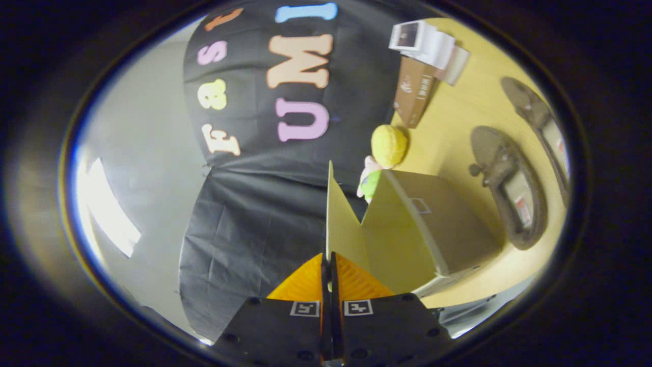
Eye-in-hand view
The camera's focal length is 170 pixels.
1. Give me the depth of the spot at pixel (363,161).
112.3 cm
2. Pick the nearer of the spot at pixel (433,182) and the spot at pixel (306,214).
the spot at pixel (433,182)
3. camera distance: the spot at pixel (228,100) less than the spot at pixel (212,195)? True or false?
true
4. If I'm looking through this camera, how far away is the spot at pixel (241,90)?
70.2 cm
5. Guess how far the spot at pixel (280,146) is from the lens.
107.5 cm
